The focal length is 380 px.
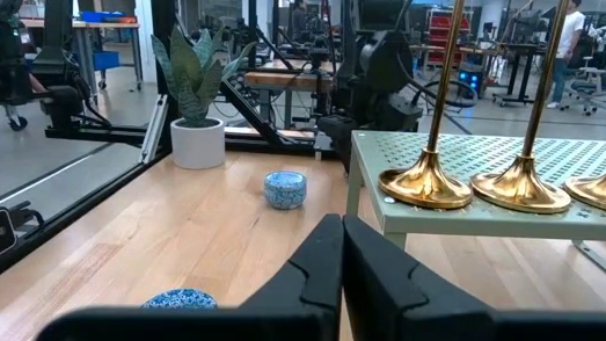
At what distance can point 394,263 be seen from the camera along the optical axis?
0.243ft

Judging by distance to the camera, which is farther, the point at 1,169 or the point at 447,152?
the point at 1,169

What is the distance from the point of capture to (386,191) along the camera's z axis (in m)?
0.270

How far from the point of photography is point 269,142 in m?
0.775

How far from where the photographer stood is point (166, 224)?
487 mm

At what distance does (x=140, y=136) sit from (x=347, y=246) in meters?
0.799

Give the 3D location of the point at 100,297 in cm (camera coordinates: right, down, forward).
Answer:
(-19.0, 11.9, 35.5)

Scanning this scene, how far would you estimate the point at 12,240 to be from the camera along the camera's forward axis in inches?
15.85

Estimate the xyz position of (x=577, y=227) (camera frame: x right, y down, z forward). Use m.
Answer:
(0.177, 0.037, 0.237)

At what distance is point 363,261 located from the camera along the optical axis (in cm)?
7.8

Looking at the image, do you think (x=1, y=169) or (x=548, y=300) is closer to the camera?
(x=548, y=300)

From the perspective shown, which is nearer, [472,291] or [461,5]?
[461,5]

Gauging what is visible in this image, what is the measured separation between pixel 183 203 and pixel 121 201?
92mm

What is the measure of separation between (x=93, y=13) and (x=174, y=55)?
4.673 meters

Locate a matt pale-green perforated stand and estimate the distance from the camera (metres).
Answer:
[484,209], 0.252 metres

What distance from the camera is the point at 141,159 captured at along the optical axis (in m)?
0.698

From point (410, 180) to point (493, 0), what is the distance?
16.595 ft

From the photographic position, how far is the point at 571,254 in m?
0.457
